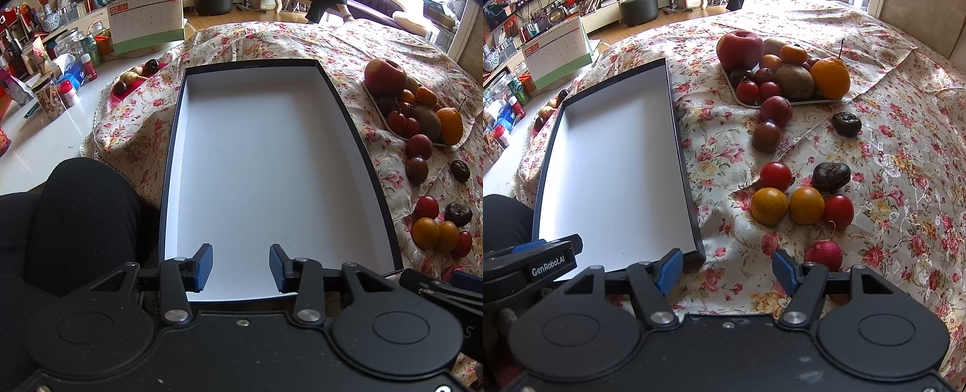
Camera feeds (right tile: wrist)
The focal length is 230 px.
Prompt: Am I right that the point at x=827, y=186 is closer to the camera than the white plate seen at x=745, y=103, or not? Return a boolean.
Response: True

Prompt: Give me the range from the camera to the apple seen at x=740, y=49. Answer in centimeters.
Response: 28.1

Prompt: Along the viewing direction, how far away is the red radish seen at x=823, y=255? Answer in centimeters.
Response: 18.5

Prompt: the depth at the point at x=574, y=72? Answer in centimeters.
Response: 59.9

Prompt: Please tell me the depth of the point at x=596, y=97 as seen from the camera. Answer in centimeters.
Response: 32.8

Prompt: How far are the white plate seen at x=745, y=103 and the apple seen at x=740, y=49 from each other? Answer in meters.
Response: 0.087

